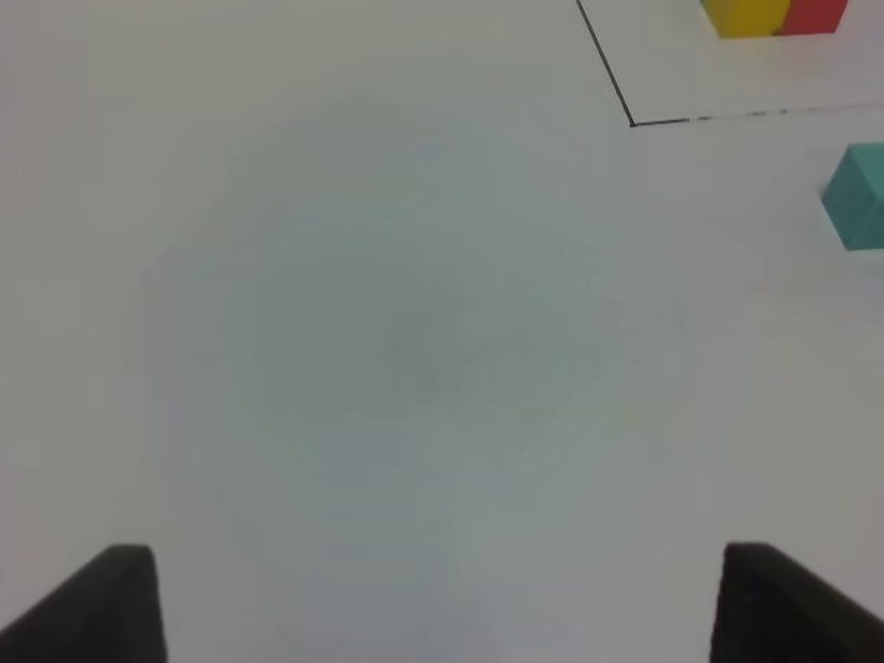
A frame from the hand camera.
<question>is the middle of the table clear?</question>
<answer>yes, it's empty</answer>
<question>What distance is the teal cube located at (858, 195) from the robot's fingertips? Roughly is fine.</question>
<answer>42 cm, roughly.</answer>
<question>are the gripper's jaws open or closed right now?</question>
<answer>the jaws are open, with a wide gap between them.</answer>
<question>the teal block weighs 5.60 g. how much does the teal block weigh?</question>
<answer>5.60 g</answer>
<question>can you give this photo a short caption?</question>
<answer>gripper over a mostly bare pale table</answer>
